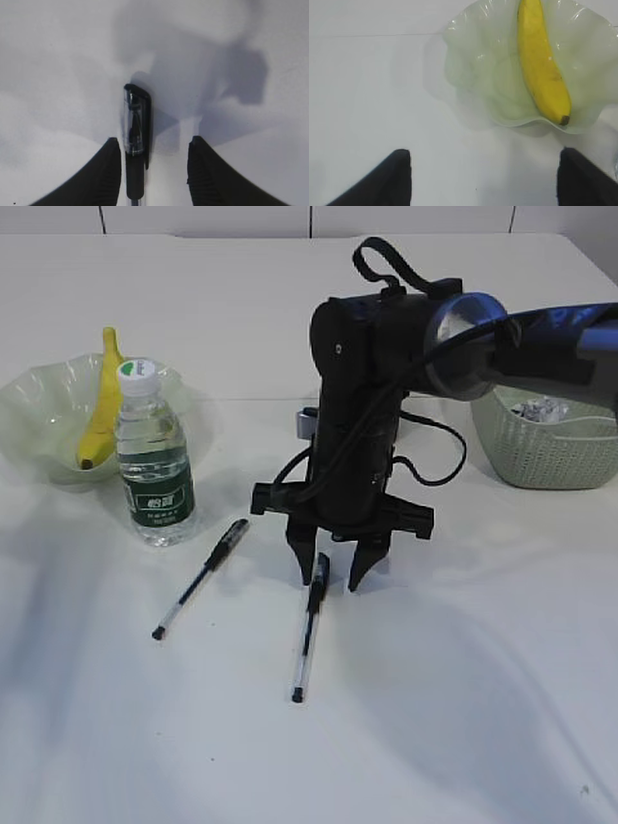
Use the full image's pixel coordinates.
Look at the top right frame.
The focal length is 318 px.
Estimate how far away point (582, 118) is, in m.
0.331
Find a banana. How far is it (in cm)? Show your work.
Location: (539, 59)
Opposite edges: (519, 54), (551, 46)
Span in the image = √((551 - 519)² + (54 - 46)²) = 33 px
Physical span ≈ 4.1 cm
Distance from the camera = focal length × physical span / span in the image = 318 × 4.1 / 33 = 39.5 cm
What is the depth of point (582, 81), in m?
0.401
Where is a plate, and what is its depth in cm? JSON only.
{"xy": [595, 71], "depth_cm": 39.2}
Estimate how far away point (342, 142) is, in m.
0.346
